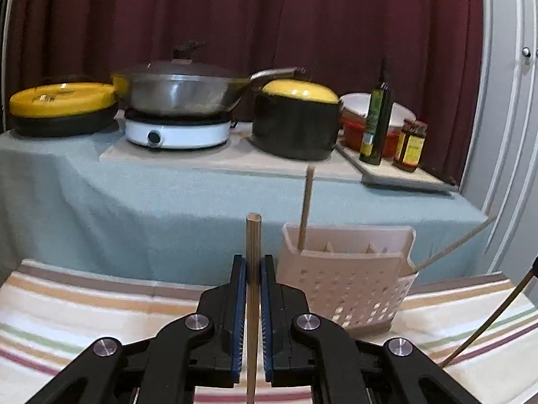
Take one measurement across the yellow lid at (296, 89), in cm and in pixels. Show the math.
Real size: about 16.8 cm
Edge pixels: (265, 84), (337, 96)
Size in the image = sqrt((337 - 265)^2 + (96 - 84)^2) = 73 px
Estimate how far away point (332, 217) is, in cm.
54.0
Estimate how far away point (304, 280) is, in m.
0.310
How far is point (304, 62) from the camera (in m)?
0.913
